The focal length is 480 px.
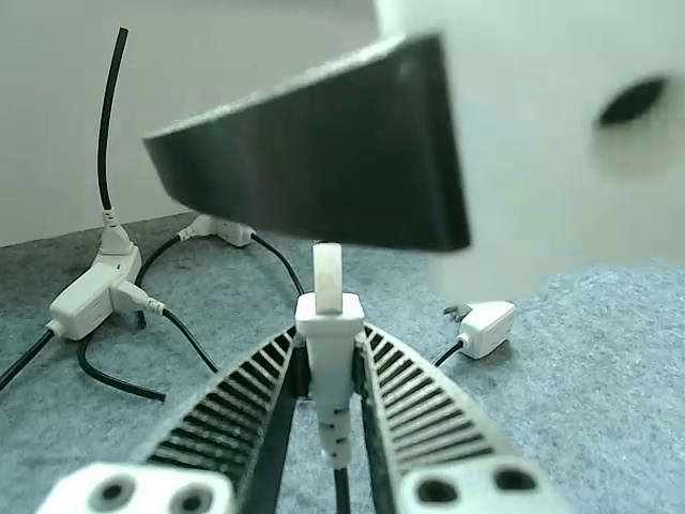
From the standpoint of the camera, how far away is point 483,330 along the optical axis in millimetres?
331

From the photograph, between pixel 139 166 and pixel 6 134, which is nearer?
pixel 6 134

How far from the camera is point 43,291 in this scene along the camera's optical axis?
360mm

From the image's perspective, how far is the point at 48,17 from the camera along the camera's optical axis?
1.170 feet

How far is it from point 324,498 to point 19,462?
15.1 centimetres

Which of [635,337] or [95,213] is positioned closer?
[635,337]

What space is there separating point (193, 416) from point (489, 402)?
0.844ft

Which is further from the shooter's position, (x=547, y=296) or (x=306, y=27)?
(x=306, y=27)

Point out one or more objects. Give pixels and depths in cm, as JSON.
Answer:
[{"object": "white two-prong plug", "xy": [328, 316], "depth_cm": 11.6}]

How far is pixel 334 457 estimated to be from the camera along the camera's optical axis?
0.446ft

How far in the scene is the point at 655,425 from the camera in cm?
30.3

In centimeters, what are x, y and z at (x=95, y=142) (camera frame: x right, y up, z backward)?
(-21.3, 9.9, -41.8)

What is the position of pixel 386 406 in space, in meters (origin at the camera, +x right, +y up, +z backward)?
(0.009, -0.029, -0.094)

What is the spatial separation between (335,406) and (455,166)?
0.092 meters

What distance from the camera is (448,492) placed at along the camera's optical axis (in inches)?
2.83

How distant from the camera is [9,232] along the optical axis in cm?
40.7

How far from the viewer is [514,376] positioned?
1.088ft

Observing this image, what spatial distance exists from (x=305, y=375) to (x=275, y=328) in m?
0.234
